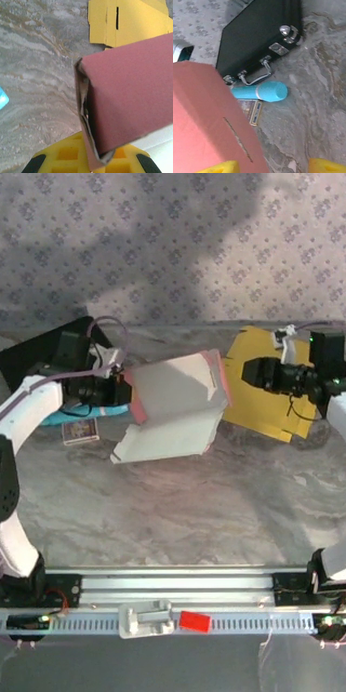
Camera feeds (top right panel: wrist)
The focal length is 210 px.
How far should the end effector advance along its axis to be level with the blue cylinder near x=260, y=91? Give it in mm.
343
teleop check: sideways distance from claw to the blue cylinder near x=260, y=91? Give it in mm. Positive means right.
-24
